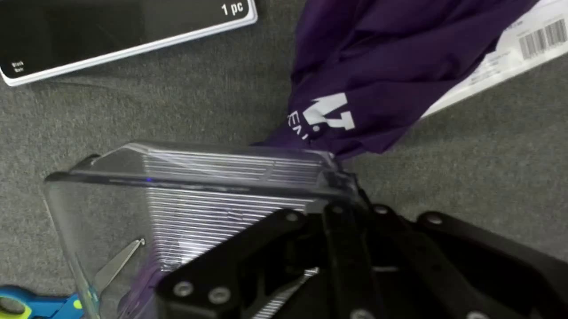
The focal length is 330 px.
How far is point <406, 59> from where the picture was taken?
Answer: About 17.7 centimeters.
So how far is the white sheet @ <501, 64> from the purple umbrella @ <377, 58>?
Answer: About 13.4 centimeters.
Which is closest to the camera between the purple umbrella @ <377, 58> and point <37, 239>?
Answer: The purple umbrella @ <377, 58>.
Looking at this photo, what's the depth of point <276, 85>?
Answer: About 25.5 centimeters.
